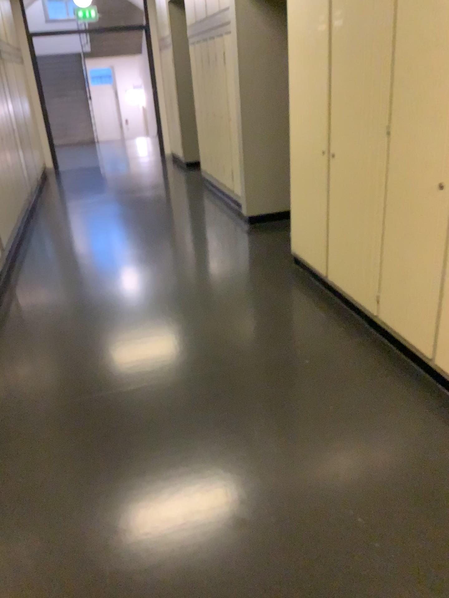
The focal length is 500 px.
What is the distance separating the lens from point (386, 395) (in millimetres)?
2350

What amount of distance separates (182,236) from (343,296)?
6.80 ft

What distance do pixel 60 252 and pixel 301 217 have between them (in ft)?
7.64

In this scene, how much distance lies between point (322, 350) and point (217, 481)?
42.5 inches

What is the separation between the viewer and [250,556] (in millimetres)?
1634

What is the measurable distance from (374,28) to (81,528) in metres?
2.47

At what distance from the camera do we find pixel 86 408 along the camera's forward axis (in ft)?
7.97

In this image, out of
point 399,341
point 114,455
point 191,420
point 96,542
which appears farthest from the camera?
point 399,341

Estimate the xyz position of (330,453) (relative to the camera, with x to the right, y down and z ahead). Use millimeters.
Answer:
(430, 652, 2029)

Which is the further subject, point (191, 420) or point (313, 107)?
point (313, 107)

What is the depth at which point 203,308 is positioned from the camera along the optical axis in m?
3.38

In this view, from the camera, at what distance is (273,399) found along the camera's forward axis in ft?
7.86

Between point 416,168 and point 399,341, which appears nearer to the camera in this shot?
point 416,168

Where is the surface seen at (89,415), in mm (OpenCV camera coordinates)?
(-638, 585, 2375)

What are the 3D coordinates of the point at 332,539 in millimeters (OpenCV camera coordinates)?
(360, 821, 1663)

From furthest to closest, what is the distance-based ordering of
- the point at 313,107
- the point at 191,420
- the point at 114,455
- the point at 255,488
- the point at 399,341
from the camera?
the point at 313,107, the point at 399,341, the point at 191,420, the point at 114,455, the point at 255,488

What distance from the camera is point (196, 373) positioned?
8.67 feet

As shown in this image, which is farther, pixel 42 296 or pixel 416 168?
pixel 42 296

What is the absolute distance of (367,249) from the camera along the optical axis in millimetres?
2766

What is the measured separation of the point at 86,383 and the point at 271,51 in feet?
11.5

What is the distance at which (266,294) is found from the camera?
352 cm

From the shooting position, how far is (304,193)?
11.4 ft

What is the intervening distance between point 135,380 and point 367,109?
1.82m
